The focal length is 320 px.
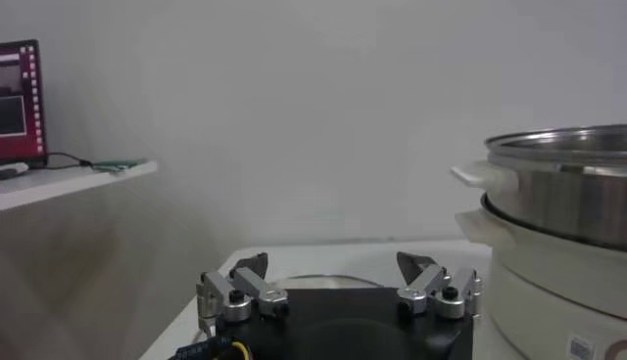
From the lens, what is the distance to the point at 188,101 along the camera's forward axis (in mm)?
679

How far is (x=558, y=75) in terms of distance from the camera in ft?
1.903

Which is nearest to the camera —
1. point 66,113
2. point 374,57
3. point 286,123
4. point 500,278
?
point 500,278

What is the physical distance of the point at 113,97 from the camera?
699 mm

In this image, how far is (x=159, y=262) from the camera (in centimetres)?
76.8

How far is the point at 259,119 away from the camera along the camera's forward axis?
2.194 feet

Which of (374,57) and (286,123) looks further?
(286,123)

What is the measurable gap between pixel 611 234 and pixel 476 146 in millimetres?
410

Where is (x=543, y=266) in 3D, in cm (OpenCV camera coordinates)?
(20.6, 7.6, 29.0)

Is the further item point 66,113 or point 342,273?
point 66,113

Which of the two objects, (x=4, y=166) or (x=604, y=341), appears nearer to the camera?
(x=604, y=341)

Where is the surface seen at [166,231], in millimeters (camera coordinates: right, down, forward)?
(-352, 113, 749)

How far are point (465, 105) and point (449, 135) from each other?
6.3cm

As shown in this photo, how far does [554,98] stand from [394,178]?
32.4 cm

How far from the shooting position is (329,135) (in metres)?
0.657

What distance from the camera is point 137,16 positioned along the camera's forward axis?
65.5 cm

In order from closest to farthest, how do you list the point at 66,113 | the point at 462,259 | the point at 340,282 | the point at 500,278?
the point at 500,278 < the point at 340,282 < the point at 462,259 < the point at 66,113

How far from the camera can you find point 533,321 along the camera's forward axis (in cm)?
30.7

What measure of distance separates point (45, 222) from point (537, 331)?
39.58 inches

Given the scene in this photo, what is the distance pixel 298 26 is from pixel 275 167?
0.926 feet

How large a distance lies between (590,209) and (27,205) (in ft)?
3.503

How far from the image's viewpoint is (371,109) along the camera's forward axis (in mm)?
636

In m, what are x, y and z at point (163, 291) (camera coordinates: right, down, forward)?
(-0.375, 0.264, 0.782)
